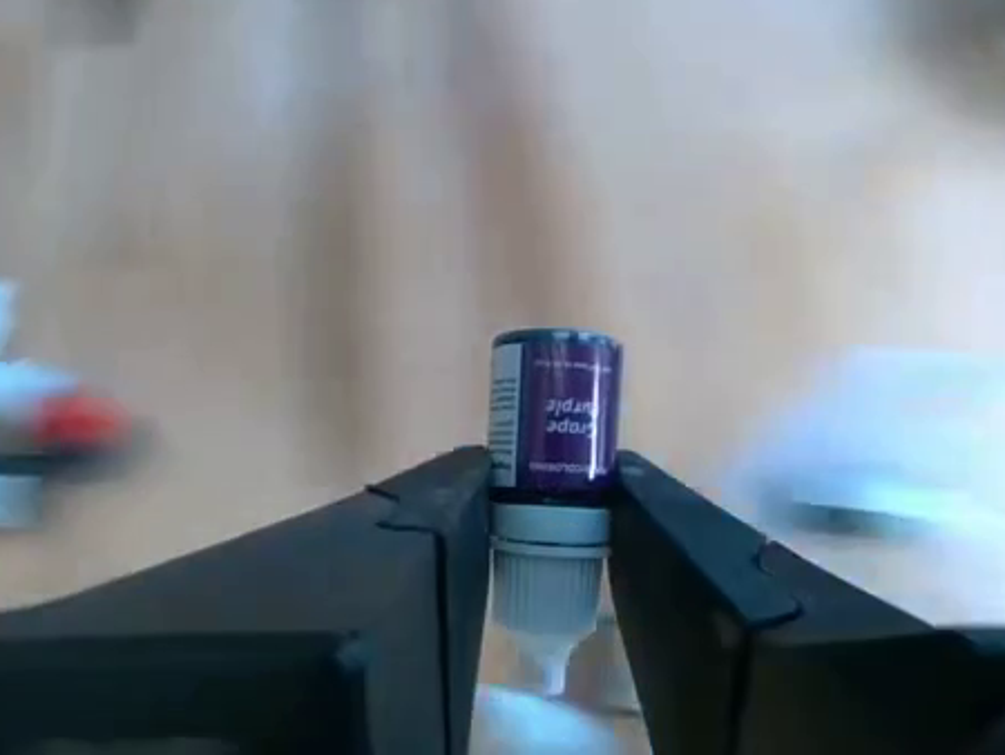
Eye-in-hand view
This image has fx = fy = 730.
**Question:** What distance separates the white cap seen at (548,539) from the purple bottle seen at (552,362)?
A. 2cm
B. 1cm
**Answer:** A

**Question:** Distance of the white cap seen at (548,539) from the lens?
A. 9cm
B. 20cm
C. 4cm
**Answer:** A

